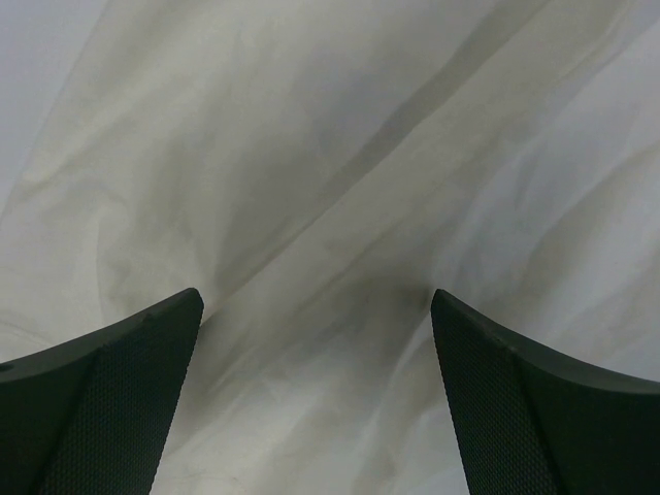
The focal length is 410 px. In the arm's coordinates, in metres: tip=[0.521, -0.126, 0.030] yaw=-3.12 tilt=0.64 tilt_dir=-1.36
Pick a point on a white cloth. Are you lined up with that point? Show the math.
White cloth: pixel (315, 162)
Where the gripper would land if it went straight down: (318, 287)
Offset right in the picture ≈ 0.000 m
Offset up in the picture ≈ 0.048 m
Picture right, in the arm's axes = (cos(yaw), sin(yaw)) = (cos(-3.12), sin(-3.12)) = (-1.000, -0.022)
Picture up, in the arm's axes = (-sin(yaw), cos(yaw)) = (0.022, -1.000)
Move = offset right · picture right + offset up · picture up = 0.000 · (-1.000, -0.022) + 0.048 · (0.022, -1.000) = (0.001, -0.048) m
New position = tip + move = (0.521, -0.126) + (0.001, -0.048) = (0.522, -0.174) m
Distance to move = √(0.001² + (-0.048)²) = 0.048 m
Lined up (within 0.02 m)? 0.048 ≥ 0.02, so no
